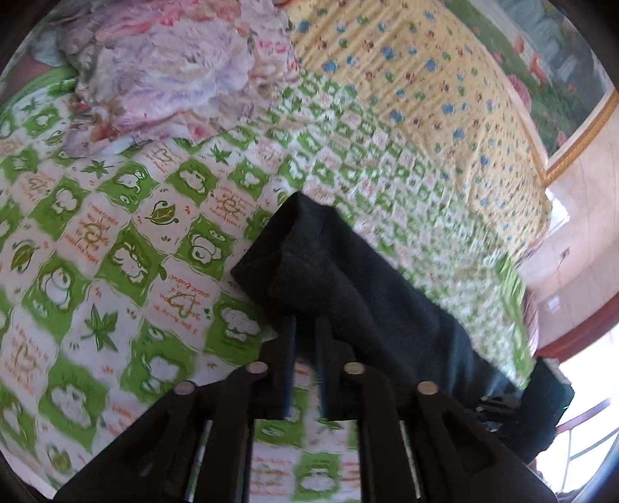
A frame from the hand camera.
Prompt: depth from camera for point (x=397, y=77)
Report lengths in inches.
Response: 15.4 inches.

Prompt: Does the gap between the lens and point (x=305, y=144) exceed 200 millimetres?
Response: Yes.

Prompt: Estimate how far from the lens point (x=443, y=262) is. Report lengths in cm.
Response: 42.7 centimetres.

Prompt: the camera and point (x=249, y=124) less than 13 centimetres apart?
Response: No.

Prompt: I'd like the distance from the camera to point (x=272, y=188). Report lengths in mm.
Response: 234 millimetres.

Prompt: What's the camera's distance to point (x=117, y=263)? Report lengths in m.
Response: 0.112 metres.

